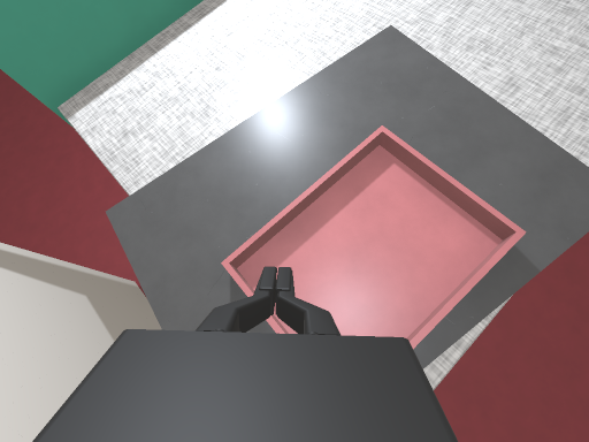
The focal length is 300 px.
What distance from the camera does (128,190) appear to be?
50.1 cm

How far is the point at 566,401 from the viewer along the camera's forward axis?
87.6 cm

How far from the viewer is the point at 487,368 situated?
929 millimetres

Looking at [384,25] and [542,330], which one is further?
[542,330]

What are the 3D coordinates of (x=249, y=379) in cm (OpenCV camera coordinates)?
(-1.3, 4.6, 8.8)

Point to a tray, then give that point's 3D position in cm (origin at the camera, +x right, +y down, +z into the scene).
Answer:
[380,243], at (11.6, 3.0, 41.2)

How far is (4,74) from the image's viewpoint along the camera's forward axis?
69.03 inches

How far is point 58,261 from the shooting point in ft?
2.780

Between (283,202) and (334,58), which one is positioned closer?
(283,202)

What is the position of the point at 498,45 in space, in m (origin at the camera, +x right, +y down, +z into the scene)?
(0.342, -0.294, 0.511)

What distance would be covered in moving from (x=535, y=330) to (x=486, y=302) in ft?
2.665

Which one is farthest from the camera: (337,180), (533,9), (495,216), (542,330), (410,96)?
(542,330)

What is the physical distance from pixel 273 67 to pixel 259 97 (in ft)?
0.233

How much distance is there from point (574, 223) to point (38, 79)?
87.1 centimetres

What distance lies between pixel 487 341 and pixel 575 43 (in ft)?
2.702

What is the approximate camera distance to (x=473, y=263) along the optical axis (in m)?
0.387

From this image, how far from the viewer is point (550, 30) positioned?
1.666 feet

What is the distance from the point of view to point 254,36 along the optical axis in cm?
59.6
